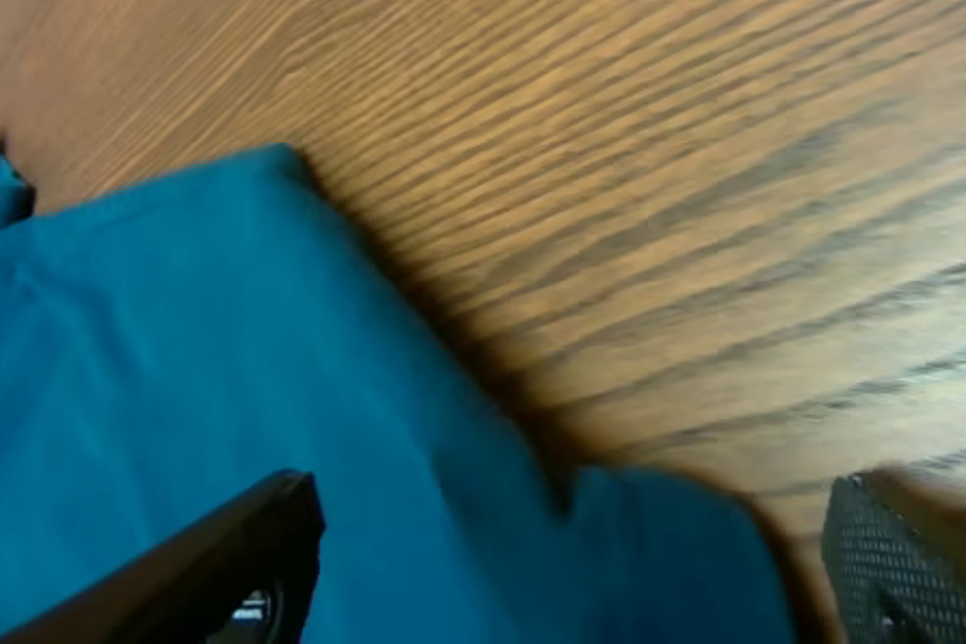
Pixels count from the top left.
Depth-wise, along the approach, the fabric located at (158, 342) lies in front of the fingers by 13 cm.
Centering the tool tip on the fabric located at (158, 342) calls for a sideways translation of 14 cm to the left.
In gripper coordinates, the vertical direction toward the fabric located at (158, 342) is down.
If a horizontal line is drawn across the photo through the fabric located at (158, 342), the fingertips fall below it.
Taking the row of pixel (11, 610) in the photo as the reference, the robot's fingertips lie above it.
